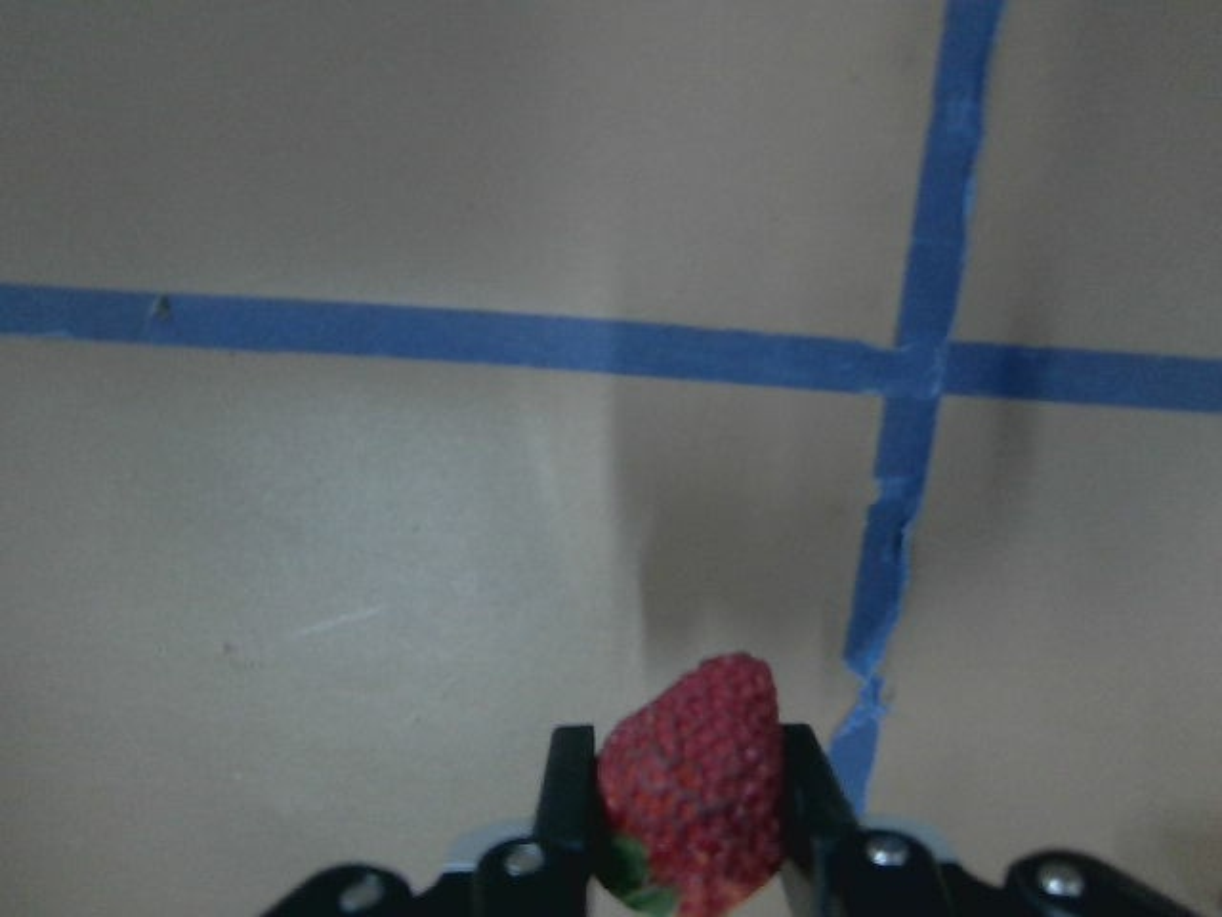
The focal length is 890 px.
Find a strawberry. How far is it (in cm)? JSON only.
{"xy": [690, 768], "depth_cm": 13.2}
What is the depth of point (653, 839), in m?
0.130
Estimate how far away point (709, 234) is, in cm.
15.3
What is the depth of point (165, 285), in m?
0.161
